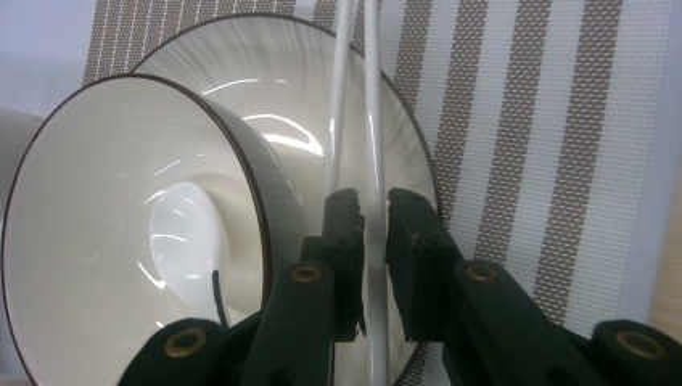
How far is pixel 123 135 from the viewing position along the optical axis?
13.0cm

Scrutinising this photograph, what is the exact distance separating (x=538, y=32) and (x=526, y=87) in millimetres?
22

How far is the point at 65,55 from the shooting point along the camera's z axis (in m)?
0.236

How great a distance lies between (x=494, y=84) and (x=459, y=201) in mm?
49

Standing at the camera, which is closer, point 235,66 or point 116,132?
point 116,132

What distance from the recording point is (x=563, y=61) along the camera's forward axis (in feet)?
0.430

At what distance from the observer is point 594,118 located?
12.7 centimetres

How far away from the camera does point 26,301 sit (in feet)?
0.420

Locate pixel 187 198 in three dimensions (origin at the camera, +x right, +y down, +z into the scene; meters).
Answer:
(-0.065, 0.002, 0.147)

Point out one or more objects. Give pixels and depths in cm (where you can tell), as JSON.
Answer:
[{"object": "plate", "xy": [322, 73], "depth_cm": 14.7}, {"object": "bowl", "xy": [97, 200], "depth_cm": 14.2}, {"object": "spoon", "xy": [180, 234], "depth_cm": 14.8}, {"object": "white chopsticks", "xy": [373, 121]}]

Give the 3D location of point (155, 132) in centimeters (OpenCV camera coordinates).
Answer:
(-7.0, -2.3, 13.1)

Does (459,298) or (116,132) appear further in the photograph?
(116,132)

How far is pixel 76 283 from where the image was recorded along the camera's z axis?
5.50 inches

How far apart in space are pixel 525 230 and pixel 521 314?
8.6cm

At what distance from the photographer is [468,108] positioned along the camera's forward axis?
0.142m

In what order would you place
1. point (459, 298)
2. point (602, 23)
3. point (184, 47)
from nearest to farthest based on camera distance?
point (459, 298) < point (602, 23) < point (184, 47)

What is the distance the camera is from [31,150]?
0.122 m

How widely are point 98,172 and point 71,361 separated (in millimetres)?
70
